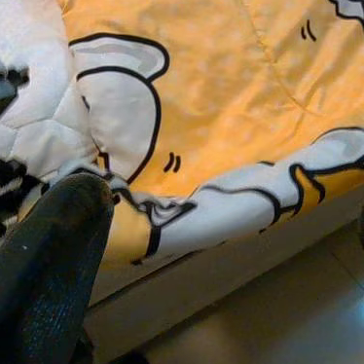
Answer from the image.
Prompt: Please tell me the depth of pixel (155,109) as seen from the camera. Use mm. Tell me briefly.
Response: 403 mm, roughly.

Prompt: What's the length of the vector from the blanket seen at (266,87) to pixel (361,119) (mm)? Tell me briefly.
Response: Looks like 103 mm.

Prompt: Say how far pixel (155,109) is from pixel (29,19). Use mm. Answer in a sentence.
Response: I get 179 mm.

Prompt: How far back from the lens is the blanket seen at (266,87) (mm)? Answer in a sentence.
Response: The camera is 410 mm from the blanket seen at (266,87).

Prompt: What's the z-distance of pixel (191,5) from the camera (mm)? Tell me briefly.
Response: Somewhere near 415 mm.

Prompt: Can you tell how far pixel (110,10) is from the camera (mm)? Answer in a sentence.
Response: I'd estimate 418 mm.

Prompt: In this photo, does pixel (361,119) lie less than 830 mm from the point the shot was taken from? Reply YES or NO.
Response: YES.

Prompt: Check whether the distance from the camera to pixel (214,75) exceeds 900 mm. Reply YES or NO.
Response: NO.

